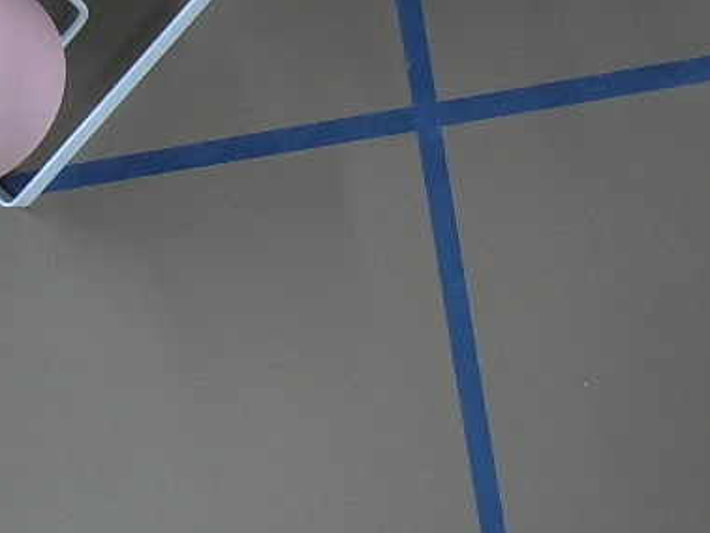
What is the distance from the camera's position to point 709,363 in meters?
0.34

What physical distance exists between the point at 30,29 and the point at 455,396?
208mm

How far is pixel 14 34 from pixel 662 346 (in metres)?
0.26

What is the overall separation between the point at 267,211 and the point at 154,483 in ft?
0.40

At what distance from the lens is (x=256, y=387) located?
0.36 meters

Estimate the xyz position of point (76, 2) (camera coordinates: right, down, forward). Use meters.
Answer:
(-0.109, -0.103, 0.338)

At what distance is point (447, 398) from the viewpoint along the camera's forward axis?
35.3cm

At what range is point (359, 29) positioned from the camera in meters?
0.35

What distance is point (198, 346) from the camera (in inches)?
14.11

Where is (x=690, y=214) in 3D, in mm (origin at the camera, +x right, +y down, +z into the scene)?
(131, -20, 342)

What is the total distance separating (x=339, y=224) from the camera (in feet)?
1.15

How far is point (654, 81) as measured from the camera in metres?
0.34

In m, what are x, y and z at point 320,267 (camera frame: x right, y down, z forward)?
(-0.014, 0.000, 0.353)

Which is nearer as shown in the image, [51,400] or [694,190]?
[694,190]

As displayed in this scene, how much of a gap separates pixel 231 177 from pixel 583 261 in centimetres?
14.4

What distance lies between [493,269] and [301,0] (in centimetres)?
13.2

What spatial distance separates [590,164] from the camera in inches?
13.52

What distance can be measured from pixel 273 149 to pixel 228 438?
0.12 m

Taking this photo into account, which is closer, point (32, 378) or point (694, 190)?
point (694, 190)

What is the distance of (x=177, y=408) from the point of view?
0.36m
